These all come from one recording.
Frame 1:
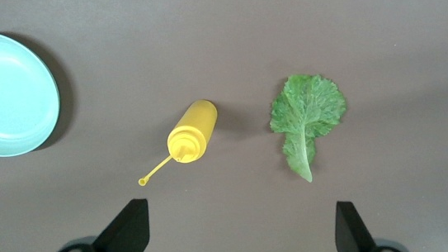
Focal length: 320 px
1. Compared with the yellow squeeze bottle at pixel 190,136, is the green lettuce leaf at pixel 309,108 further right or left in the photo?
right
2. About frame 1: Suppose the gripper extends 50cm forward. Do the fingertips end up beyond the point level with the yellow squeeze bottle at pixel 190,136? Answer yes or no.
yes
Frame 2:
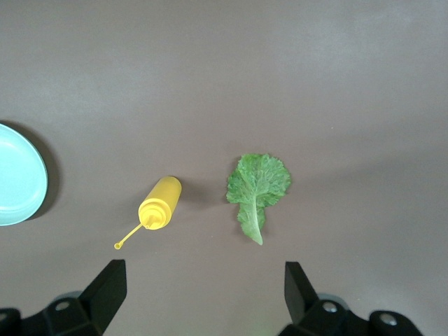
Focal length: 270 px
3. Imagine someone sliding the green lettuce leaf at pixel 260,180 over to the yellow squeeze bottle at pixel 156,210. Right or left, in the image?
left
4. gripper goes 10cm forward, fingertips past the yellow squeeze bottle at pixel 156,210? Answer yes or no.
no
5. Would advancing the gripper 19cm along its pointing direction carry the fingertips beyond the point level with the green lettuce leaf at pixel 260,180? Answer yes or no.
no
